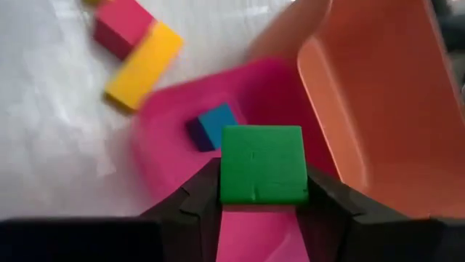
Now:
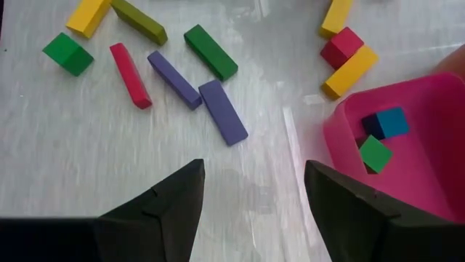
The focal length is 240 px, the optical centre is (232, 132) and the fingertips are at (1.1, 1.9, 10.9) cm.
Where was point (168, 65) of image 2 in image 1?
out of view
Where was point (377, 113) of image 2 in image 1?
[200, 116]
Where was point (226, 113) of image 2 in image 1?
out of view
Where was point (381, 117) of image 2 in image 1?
[206, 122]
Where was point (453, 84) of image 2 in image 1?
[278, 69]
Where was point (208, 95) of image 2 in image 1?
out of view
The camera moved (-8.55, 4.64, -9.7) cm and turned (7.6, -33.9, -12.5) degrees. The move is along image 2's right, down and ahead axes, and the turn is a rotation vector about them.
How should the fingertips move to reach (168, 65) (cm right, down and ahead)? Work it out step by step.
Same point in image 1: out of view, so can't triangulate
Estimated depth ~ 27.0 cm
Right of the camera = (x - centre x) * depth / focal length = (168 - 232) * 27.0 / 240 = -7.2 cm
Down from the camera = (y - centre y) * depth / focal length = (65 - 132) * 27.0 / 240 = -7.5 cm
Offset = (right, down, depth) - fingertips = (-7.2, -7.5, 27.0) - (1.1, 1.9, 10.9) = (-8.3, -9.4, 16.1) cm
Between the fingers? no
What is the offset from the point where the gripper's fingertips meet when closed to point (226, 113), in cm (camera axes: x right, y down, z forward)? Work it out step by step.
Same point in image 1: out of view, so can't triangulate
Estimated depth ~ 27.0 cm
Right of the camera = (x - centre x) * depth / focal length = (226 - 232) * 27.0 / 240 = -0.7 cm
Down from the camera = (y - centre y) * depth / focal length = (113 - 132) * 27.0 / 240 = -2.1 cm
Offset = (right, down, depth) - fingertips = (-0.7, -2.1, 27.0) - (1.1, 1.9, 10.9) = (-1.8, -4.0, 16.1) cm
Between the fingers? no
